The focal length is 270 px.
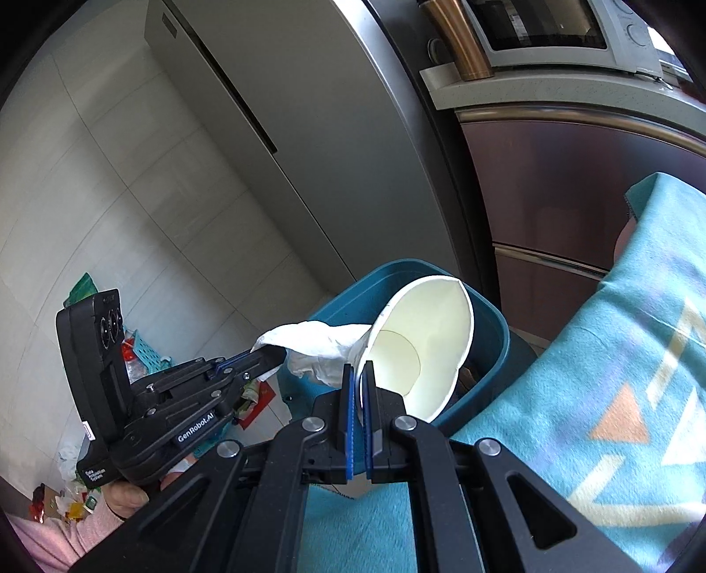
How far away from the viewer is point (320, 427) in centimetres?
7.7

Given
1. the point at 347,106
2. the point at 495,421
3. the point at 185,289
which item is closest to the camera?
the point at 495,421

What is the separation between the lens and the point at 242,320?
1.314 meters

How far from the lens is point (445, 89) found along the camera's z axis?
352 mm

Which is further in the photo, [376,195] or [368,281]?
[376,195]

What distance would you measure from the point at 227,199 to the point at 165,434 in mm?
1209

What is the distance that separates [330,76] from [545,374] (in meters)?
0.559

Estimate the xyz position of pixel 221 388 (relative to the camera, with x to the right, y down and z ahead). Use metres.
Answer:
(-0.085, 0.053, 0.153)

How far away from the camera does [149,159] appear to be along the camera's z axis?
77.7 cm

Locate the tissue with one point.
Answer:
(322, 348)

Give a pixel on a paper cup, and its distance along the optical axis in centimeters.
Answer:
(424, 344), 16.3 centimeters

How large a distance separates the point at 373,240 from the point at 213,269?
2.610 feet

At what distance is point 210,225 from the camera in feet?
3.491

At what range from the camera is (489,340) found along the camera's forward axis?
232 millimetres

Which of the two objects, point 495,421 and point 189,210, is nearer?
point 495,421

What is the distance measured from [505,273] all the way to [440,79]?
0.500 meters

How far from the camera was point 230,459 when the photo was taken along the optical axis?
0.200 ft

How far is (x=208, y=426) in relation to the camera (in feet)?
0.427

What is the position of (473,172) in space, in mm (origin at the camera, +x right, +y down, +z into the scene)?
(268, -300, 518)
